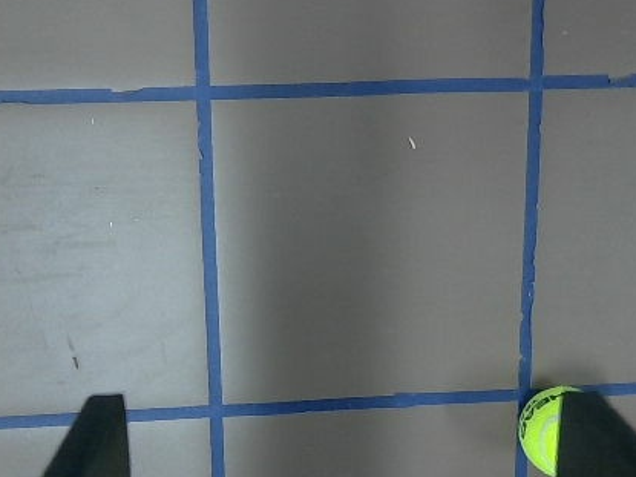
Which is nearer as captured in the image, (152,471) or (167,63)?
(167,63)

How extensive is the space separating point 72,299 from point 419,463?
29.5 cm

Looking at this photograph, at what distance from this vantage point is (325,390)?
550 millimetres

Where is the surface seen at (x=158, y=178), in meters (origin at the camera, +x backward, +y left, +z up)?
(-0.507, 0.114, 0.043)

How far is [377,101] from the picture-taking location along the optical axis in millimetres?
513

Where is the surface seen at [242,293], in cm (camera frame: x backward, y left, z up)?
(-52.9, 5.6, -4.1)

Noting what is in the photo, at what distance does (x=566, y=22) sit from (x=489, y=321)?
225 mm

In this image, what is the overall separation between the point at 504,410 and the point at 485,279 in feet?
0.353

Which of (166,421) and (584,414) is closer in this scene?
(584,414)

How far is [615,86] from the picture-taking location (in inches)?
20.86

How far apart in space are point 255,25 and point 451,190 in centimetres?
18.5

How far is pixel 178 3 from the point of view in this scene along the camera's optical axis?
1.595ft

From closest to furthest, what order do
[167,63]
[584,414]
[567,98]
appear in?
[584,414] → [167,63] → [567,98]

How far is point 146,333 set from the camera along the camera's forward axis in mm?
527

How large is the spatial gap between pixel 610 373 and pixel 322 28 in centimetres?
34.7

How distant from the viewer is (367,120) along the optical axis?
51.5cm

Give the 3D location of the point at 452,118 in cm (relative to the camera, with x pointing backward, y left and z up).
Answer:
(-52.1, -9.7, 8.6)

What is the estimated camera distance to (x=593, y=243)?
0.551 m

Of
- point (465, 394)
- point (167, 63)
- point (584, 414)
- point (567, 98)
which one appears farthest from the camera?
point (465, 394)

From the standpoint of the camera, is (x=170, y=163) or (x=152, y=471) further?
(x=152, y=471)

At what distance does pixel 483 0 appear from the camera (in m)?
0.508

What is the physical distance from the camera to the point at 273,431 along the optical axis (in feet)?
1.811

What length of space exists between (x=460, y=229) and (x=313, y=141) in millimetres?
128
